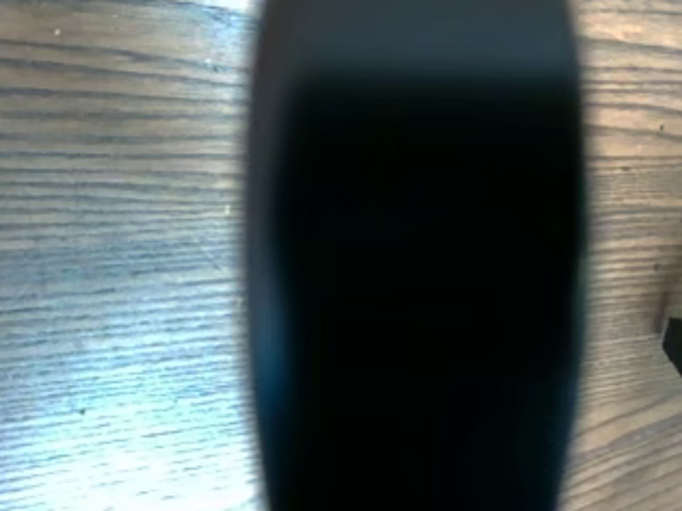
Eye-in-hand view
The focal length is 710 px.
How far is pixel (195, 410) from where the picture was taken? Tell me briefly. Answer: It's roughly 233 mm from the lens.
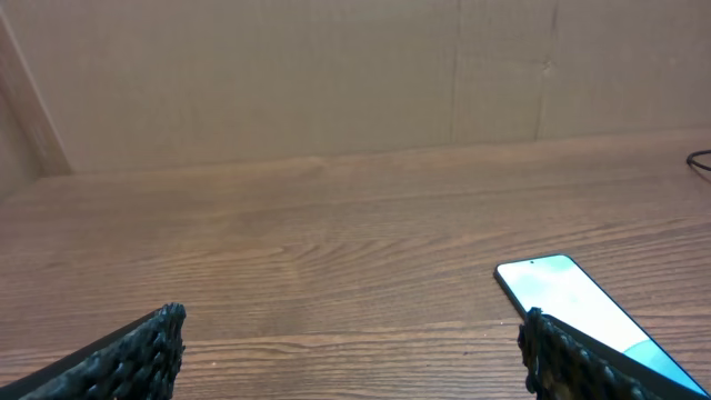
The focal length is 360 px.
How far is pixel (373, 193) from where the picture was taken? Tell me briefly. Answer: It's roughly 489 mm from the lens.
